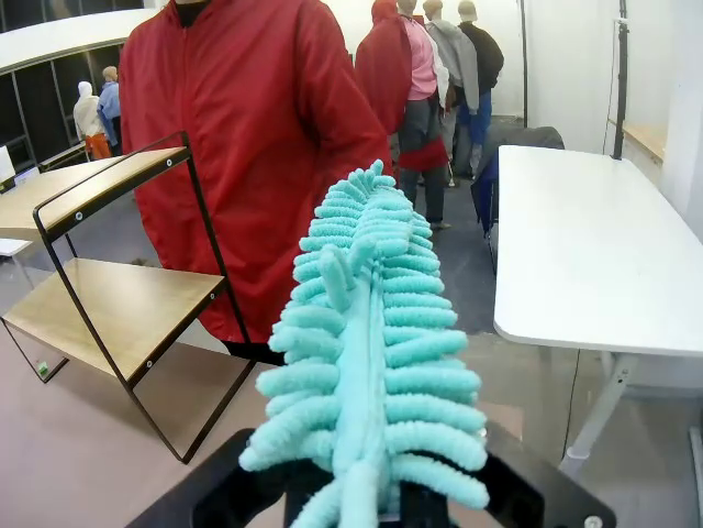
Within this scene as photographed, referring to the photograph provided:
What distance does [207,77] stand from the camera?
555 mm

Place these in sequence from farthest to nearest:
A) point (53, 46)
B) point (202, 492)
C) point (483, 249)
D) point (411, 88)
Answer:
point (53, 46), point (483, 249), point (411, 88), point (202, 492)

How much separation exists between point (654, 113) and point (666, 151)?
6.590 feet

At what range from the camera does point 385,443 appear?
8.2 centimetres

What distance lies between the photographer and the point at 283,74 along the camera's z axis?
55.2cm

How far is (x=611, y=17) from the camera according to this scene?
89.80 inches

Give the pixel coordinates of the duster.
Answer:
(363, 352)

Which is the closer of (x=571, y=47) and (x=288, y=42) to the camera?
(x=288, y=42)

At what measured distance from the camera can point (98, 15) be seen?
453.7 centimetres

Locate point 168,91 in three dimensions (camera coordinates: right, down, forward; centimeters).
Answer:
(-31.7, -31.5, 58.3)

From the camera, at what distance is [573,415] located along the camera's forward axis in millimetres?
1291

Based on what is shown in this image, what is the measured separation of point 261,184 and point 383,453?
1.990 feet

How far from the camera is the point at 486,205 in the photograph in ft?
7.545

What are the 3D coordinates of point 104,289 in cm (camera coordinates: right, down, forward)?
(-37.6, 2.4, 52.0)

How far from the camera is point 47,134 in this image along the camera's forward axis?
4.964 m

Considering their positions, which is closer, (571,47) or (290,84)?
(290,84)

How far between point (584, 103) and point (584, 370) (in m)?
2.511

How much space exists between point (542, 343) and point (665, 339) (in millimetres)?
237
